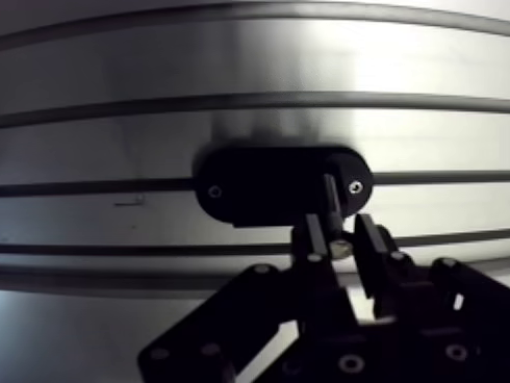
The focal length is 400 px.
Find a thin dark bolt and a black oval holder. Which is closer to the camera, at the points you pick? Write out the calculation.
Thin dark bolt: pixel (330, 198), depth ≈ 18.9 cm
Black oval holder: pixel (265, 184), depth ≈ 22.4 cm
Comparison: 18.9 < 22.4
Answer: thin dark bolt
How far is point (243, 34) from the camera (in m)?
0.197
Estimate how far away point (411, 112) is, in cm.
22.1
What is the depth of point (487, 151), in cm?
23.4
